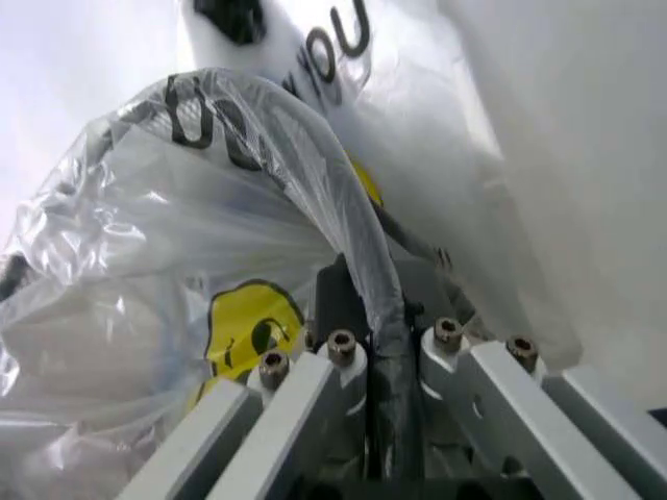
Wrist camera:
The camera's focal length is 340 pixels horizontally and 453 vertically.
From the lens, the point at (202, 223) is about 6.7 inches away.
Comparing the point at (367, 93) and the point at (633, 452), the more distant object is the point at (367, 93).
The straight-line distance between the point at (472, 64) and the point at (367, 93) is 2.6 inches.
